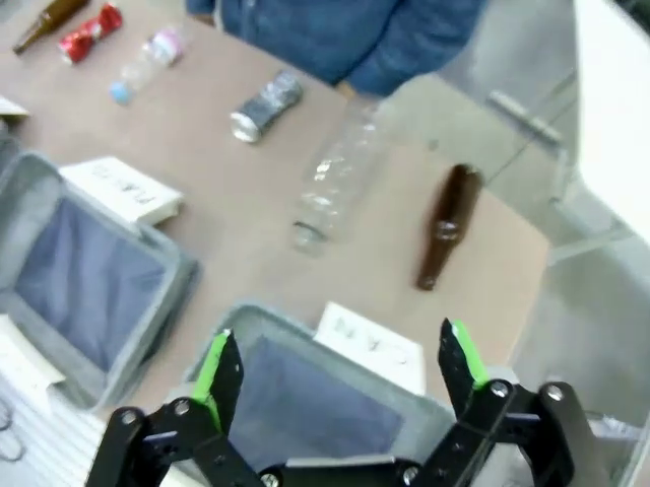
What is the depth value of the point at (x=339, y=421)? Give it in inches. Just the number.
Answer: 17
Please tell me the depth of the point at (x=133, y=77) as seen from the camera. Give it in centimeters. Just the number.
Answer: 48
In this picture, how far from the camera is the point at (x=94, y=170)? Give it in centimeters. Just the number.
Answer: 38
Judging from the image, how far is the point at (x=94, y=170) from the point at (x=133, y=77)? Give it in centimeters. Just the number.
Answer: 19
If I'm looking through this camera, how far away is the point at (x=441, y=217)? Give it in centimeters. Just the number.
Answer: 49
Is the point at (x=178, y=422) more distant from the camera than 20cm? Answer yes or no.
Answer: No
